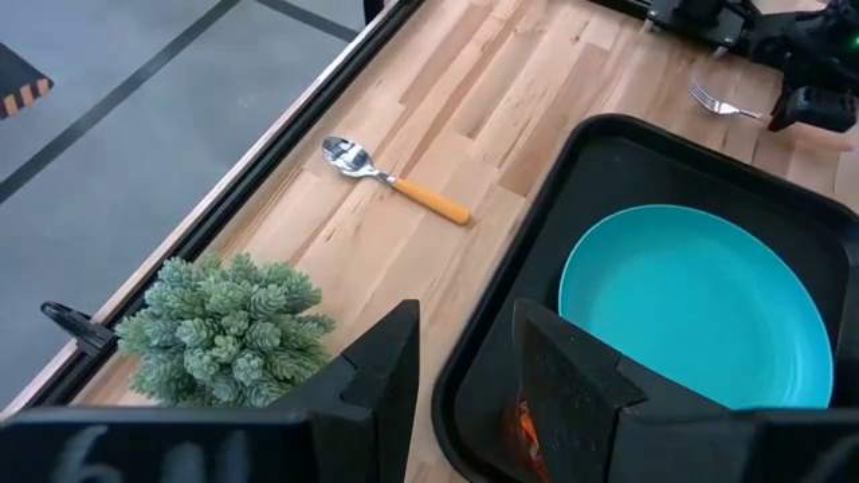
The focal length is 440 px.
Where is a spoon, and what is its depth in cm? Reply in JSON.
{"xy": [346, 156], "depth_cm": 51.6}
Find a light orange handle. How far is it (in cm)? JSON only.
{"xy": [454, 212], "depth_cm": 49.2}
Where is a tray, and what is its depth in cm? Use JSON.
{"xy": [627, 167], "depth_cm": 53.3}
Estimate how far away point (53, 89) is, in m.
1.707
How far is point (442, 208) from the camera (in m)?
0.494
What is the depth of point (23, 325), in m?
1.305
